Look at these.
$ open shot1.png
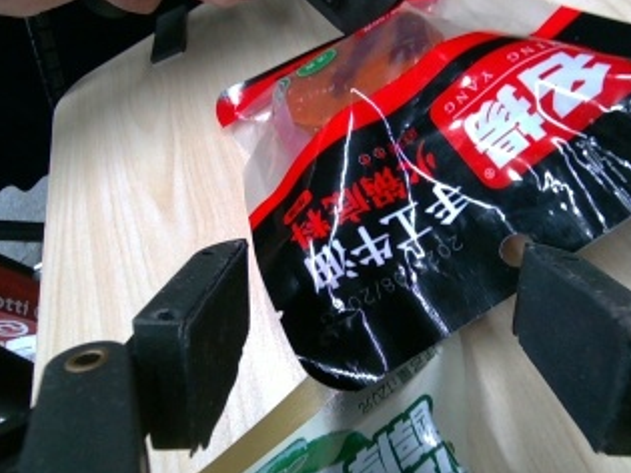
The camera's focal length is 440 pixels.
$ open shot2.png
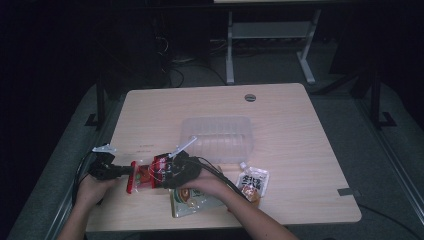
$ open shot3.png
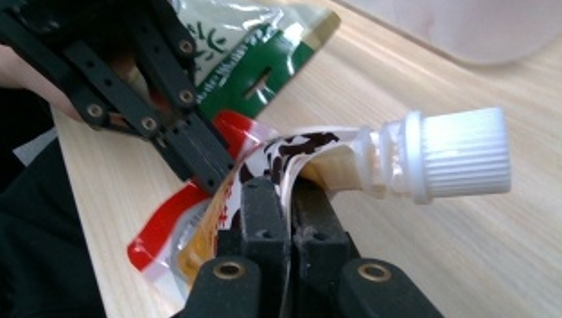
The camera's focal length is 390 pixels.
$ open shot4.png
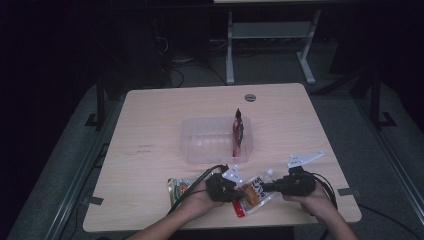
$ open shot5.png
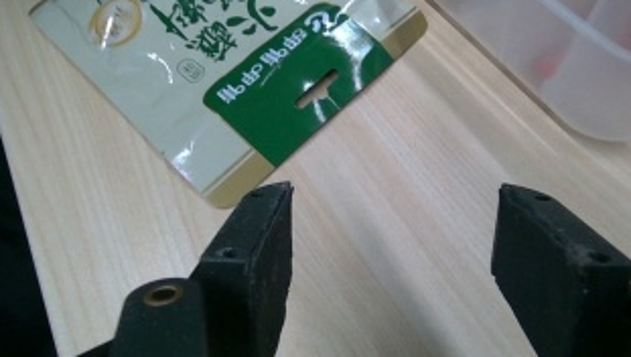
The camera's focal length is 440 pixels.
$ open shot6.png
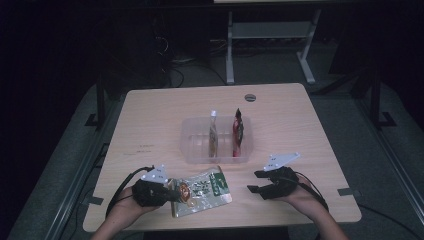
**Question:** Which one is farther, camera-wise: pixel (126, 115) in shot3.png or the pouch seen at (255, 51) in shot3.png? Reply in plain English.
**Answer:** That's the pouch seen at (255, 51) in shot3.png.

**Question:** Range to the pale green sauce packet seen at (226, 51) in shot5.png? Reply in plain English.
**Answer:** Roughly 206 millimetres.

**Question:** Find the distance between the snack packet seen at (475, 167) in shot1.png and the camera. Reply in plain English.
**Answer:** Looks like 103 millimetres.

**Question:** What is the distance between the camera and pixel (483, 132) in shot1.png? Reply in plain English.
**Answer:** Its depth is about 104 millimetres.

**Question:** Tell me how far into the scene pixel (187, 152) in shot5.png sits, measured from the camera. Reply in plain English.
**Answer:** I'd say 185 millimetres.

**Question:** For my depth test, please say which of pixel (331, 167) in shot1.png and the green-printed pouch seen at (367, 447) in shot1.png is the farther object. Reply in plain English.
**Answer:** Probably pixel (331, 167) in shot1.png.

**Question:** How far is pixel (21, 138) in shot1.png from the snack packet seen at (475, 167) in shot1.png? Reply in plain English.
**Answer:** Roughly 1197 millimetres.

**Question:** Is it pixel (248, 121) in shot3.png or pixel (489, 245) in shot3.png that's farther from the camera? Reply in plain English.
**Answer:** The farther one is pixel (248, 121) in shot3.png.

